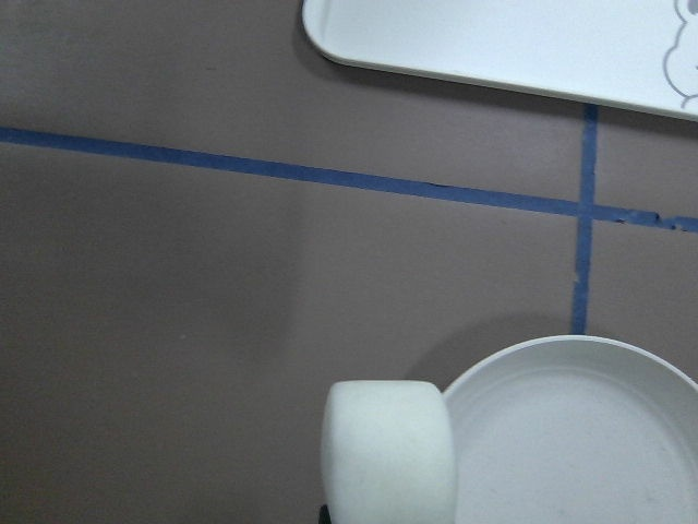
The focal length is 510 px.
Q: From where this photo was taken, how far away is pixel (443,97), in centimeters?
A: 33.8 centimeters
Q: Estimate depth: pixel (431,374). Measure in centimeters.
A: 30.5 centimeters
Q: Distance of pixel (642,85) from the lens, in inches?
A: 13.5 inches
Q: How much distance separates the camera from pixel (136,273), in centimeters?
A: 31.1 centimeters
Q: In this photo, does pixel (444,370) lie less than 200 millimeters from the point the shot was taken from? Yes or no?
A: No
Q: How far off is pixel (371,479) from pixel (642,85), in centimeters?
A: 33.3 centimeters
